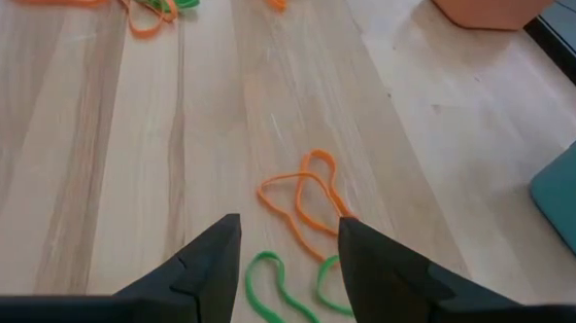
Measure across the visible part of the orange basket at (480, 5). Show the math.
Actual span ≈ 14.1 cm
Opposite edges: (439, 6), (546, 6)
Apparent span = 546 - 439 = 107 px
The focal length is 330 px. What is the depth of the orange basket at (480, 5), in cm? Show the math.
Depth = focal length * actual span / apparent span = 330 * 14.1 / 107 = 43.5 cm
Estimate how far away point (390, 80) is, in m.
0.326
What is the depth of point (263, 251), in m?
0.194
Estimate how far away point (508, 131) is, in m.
0.328
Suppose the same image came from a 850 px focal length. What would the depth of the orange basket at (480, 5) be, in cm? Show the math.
Depth = focal length * actual span / apparent span = 850 * 14.1 / 107 = 112.0 cm
